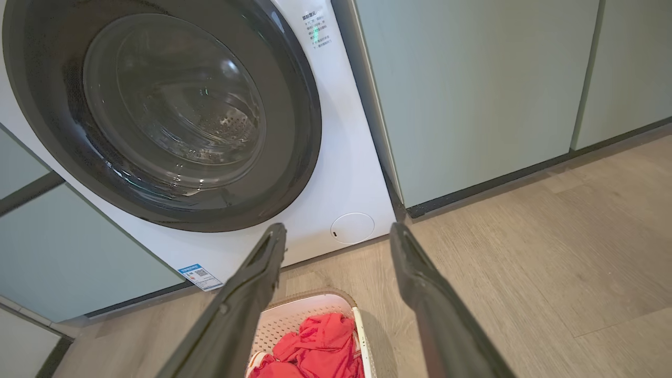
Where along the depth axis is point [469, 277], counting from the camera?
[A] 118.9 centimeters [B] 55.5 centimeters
[B]
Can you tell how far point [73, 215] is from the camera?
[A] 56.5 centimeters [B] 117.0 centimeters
[A]
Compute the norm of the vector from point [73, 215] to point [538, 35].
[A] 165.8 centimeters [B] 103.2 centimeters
[B]
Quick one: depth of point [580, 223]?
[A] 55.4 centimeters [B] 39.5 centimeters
[A]
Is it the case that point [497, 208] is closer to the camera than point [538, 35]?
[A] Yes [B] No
[B]
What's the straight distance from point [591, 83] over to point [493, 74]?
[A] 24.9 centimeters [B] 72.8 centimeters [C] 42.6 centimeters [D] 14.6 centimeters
[A]
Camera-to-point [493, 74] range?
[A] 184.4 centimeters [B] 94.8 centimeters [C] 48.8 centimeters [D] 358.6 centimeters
[C]
